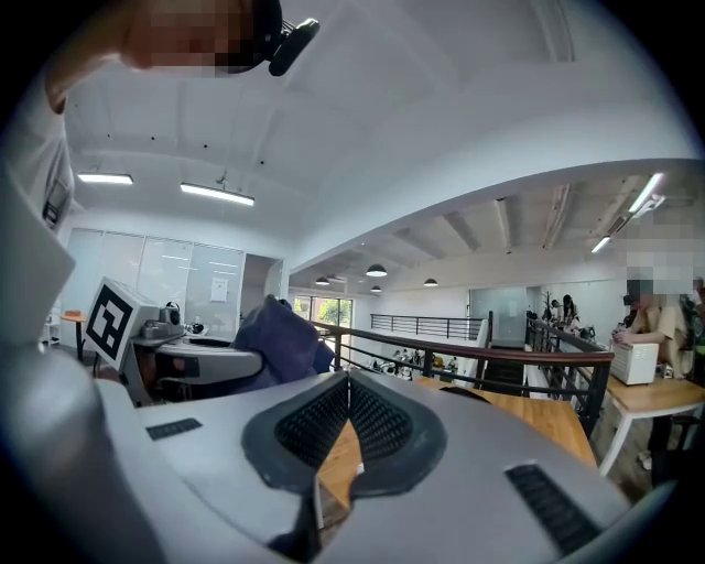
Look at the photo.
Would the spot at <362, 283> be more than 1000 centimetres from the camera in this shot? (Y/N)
N

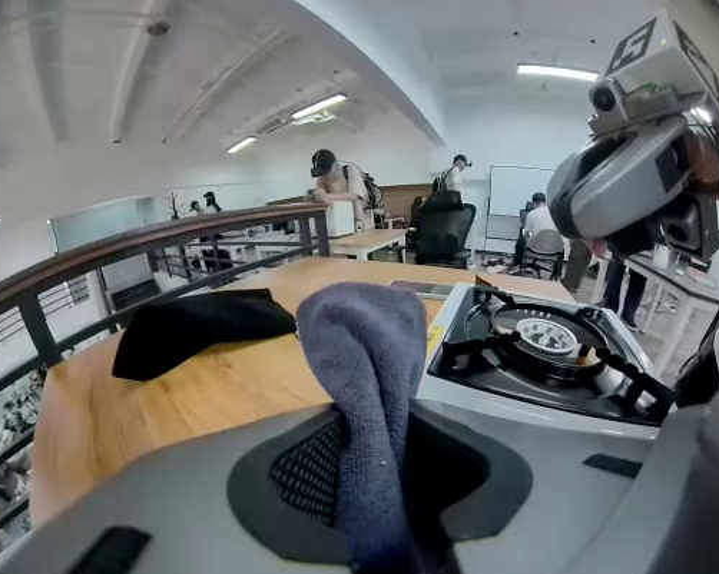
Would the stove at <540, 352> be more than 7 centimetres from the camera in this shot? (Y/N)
Y

